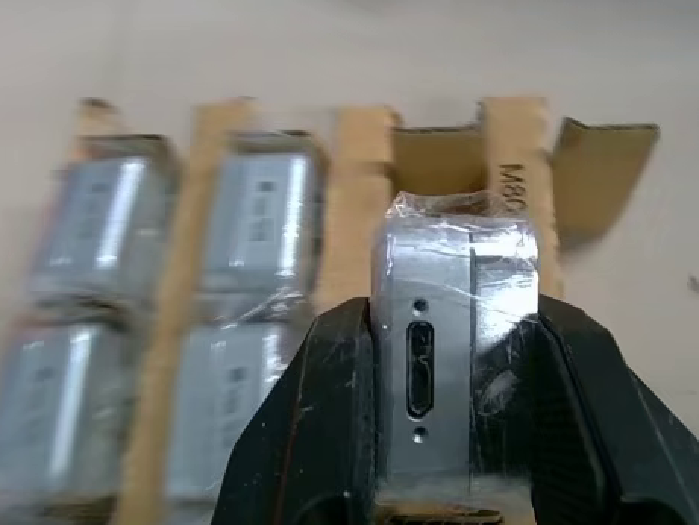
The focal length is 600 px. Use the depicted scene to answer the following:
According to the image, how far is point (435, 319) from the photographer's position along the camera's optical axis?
8.3cm

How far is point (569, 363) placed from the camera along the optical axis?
0.07 m

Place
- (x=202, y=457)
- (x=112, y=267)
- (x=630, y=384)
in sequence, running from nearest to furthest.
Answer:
(x=630, y=384) < (x=202, y=457) < (x=112, y=267)

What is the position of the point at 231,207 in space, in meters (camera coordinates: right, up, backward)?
(-0.029, 0.014, -0.152)

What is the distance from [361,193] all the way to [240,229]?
0.03 meters

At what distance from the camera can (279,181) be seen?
156 millimetres

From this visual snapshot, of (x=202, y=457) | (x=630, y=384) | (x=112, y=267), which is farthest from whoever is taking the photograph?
(x=112, y=267)

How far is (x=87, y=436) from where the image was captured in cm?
13.2

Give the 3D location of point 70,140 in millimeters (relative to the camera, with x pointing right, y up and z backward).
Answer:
(-103, 45, -228)

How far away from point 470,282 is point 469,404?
0.055 ft

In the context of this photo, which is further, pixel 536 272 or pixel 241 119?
pixel 241 119

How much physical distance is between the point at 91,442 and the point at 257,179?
73mm

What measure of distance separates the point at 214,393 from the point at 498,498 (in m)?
0.07

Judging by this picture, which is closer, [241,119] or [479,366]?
[479,366]

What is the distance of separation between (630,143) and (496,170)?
34 millimetres

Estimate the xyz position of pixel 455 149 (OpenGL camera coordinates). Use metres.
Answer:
(0.029, 0.031, -0.161)

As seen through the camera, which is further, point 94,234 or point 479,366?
point 94,234

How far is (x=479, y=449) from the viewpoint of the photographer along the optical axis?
80mm

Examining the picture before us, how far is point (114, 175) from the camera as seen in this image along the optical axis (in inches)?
6.55

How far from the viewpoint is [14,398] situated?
0.436 ft

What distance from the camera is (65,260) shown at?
151mm

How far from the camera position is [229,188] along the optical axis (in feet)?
0.51

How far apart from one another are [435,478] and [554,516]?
17 millimetres
